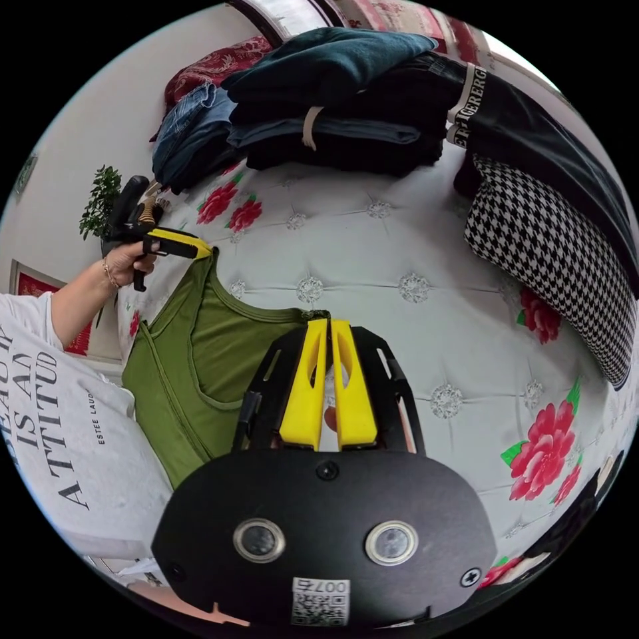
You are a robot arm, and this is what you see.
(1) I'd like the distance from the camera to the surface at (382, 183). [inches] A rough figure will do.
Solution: 9 in
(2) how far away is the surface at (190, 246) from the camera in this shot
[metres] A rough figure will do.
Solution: 0.26 m
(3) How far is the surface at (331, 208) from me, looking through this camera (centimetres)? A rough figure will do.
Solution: 24 cm
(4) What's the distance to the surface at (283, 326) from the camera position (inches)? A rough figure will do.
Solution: 9 in
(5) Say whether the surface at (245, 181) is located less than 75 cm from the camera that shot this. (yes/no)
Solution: yes
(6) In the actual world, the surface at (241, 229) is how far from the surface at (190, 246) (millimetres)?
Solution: 96 mm
